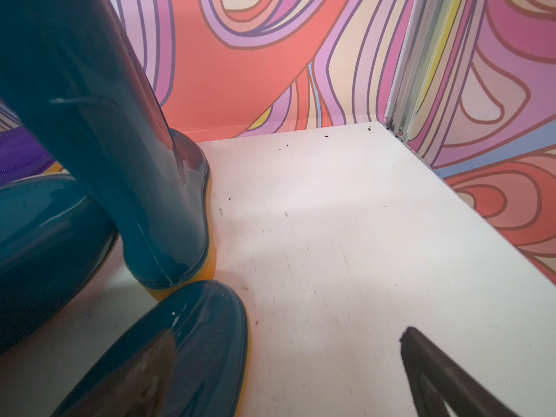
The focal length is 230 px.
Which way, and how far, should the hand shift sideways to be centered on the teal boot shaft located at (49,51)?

Best guess: 8.5 centimeters left.

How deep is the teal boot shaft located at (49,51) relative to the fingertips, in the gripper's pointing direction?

Still 3.2 centimeters.

